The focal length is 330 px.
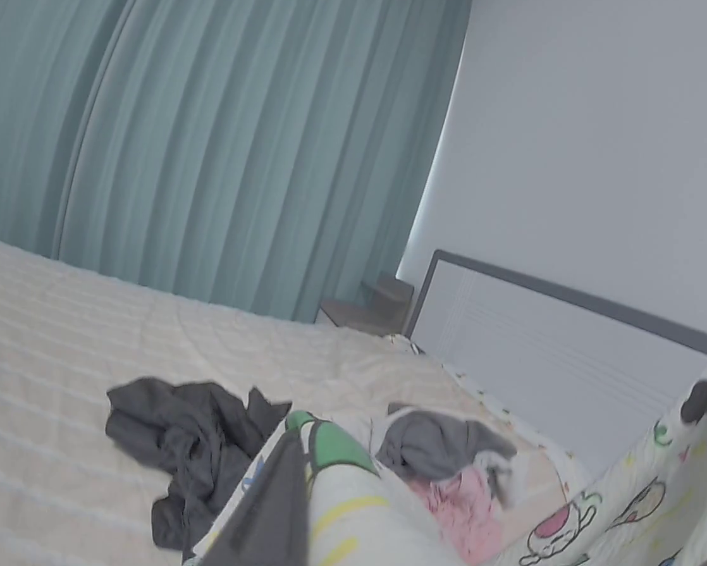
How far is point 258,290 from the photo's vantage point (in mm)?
1530

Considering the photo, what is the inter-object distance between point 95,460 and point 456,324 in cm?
118.6

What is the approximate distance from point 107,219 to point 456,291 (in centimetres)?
153.2

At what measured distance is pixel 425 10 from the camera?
145.9 cm

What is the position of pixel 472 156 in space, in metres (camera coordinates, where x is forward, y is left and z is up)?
(1.419, -0.558, 0.572)

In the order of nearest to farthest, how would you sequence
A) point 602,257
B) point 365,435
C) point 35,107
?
1. point 365,435
2. point 602,257
3. point 35,107

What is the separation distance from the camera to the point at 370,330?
1.502m

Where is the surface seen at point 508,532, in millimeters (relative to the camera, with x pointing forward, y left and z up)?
(466, -275, -426)

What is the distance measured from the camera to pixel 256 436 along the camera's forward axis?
436mm

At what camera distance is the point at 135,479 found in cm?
36.7

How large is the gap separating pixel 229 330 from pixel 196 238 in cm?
59.3

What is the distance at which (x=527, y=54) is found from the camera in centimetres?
114.3

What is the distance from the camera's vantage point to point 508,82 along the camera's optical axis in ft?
4.096

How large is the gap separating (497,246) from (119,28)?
185.7 cm

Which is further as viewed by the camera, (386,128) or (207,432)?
(386,128)

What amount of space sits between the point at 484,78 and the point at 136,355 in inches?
71.29

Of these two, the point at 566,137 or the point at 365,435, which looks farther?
the point at 566,137

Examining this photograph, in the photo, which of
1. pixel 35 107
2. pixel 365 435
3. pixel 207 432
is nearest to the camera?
pixel 207 432

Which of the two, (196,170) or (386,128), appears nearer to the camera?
(196,170)

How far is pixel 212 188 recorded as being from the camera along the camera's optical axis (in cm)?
133.0

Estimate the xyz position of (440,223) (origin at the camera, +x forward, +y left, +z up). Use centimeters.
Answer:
(154.7, -42.0, 28.0)

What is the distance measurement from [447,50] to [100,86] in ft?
5.879

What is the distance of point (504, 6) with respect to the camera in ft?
4.192
